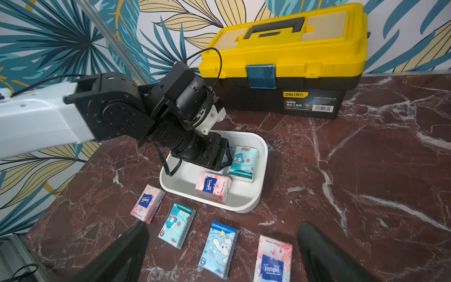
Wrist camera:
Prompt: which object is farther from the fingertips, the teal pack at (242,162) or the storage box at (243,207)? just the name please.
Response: teal pack

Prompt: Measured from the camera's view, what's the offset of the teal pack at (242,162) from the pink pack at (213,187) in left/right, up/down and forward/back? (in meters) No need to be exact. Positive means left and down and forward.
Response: [-0.07, -0.05, 0.01]

